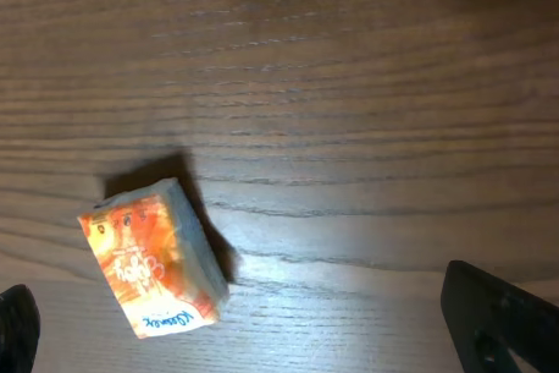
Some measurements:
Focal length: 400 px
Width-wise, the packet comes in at 0.05 m.
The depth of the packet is 0.18 m.
